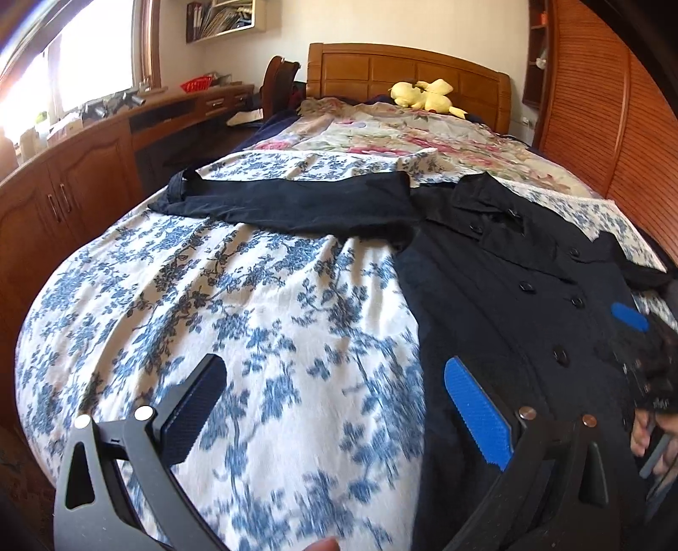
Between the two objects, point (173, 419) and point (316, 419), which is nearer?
point (173, 419)

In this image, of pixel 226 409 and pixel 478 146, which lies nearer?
pixel 226 409

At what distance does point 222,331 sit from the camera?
20.2cm

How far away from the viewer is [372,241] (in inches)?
12.16

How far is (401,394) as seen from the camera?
163 millimetres

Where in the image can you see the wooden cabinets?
(64, 190)

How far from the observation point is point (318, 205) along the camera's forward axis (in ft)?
1.10

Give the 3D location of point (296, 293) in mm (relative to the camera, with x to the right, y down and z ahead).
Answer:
(-38, 11, 244)

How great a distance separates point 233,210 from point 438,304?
29.9 centimetres

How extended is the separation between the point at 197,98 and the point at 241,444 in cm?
154.6

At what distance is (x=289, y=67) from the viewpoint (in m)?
0.98

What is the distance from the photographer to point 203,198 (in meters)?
0.38

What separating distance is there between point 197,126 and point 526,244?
5.067ft

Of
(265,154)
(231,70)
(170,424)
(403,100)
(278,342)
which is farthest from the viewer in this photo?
(231,70)

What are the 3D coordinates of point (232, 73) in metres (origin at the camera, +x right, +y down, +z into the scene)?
(-0.817, -1.634, 1.423)

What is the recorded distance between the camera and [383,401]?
15.9cm

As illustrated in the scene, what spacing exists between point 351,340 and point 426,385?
7.4 cm

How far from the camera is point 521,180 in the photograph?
0.61 meters
